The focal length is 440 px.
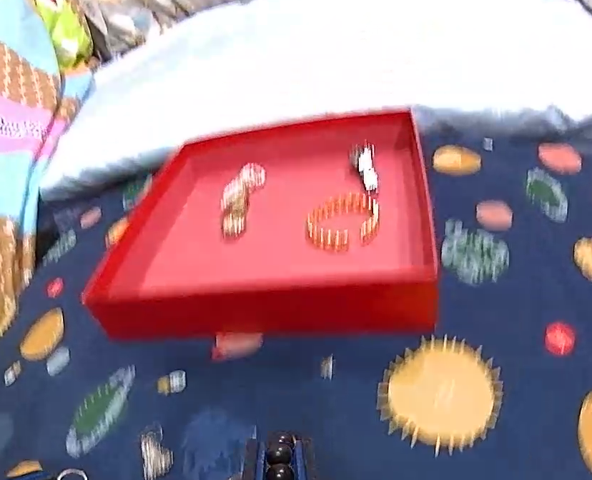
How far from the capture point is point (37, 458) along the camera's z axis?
248mm

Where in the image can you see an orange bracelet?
(344, 221)

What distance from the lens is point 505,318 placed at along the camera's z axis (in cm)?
25.6

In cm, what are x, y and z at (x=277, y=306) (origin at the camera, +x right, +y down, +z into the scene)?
(-1.1, 3.9, 26.3)

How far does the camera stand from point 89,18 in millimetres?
999

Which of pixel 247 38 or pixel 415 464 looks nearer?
pixel 415 464

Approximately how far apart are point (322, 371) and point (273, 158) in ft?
0.879

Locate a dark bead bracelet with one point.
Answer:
(281, 476)

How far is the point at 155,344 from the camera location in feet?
0.999

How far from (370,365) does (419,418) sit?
46mm

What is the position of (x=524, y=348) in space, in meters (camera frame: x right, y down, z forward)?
(0.138, 0.059, 0.236)

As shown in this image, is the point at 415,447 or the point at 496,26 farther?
the point at 496,26

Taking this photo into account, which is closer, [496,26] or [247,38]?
[496,26]

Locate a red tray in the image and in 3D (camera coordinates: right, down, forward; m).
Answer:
(265,308), at (-0.018, 0.042, 0.267)

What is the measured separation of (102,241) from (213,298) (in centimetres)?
24.4

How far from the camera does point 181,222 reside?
0.424 m

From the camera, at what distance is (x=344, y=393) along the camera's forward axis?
24.1 cm

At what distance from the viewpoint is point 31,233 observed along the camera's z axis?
0.511 m

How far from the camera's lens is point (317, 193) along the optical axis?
0.408 meters

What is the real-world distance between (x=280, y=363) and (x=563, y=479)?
18.1 centimetres
